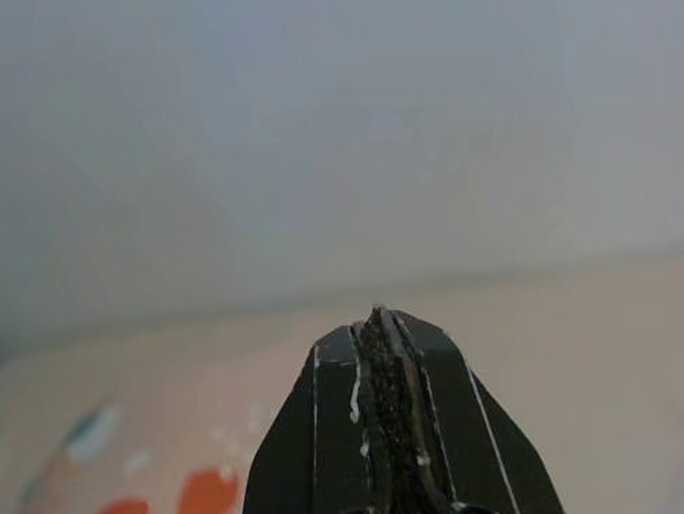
<question>From the camera, how far is the surface at <153, 173> (metres)?</question>
<answer>approximately 0.790 m</answer>
<question>From the camera, how far is the surface at <517, 234> (metres)?</question>
<answer>approximately 0.875 m</answer>
<question>From the camera, how far is the surface at <591, 215> (metres)?</question>
<answer>approximately 0.874 m</answer>
<question>From the camera, how far is the surface at <666, 483> (metres)?</question>
<answer>approximately 0.548 m</answer>
<question>From the camera, how far is the surface at <199, 188> (metres)?</question>
<answer>approximately 0.802 m</answer>
